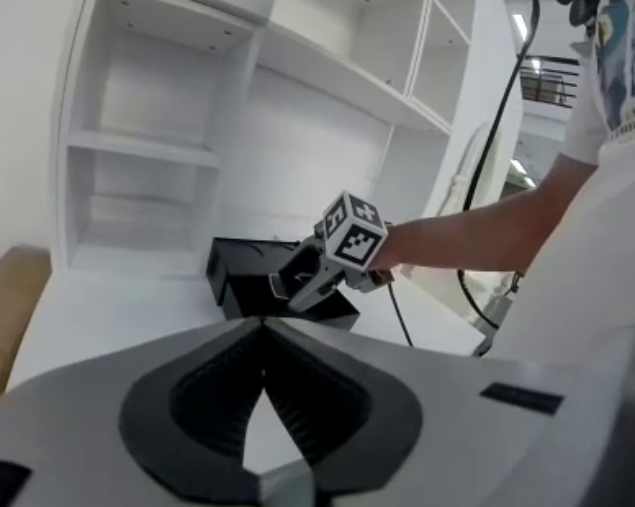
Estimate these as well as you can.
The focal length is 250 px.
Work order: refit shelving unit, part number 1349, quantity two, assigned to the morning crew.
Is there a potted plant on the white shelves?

No, there is no potted plant on the shelves.

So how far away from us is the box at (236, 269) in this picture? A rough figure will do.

roughly 45 cm

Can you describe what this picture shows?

A person in a white top reaches a hand-held gripper with a marker-covered attachment toward a black box on a white desk with shelves, while another gripper's dark jaws fill the foreground.

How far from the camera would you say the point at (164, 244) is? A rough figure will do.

roughly 51 cm

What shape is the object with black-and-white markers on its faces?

A cube

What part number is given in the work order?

Part number 1349

